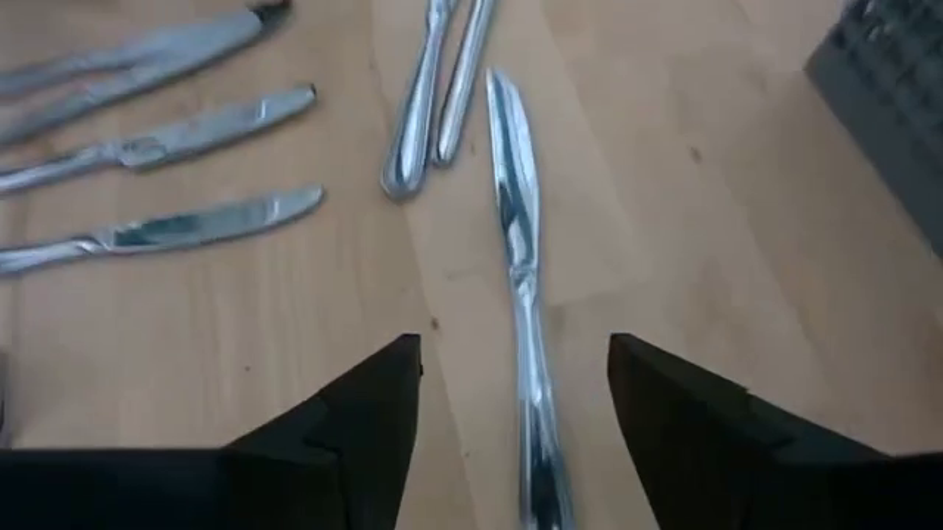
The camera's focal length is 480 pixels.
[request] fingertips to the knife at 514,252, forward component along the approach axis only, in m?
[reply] approximately 0.099 m
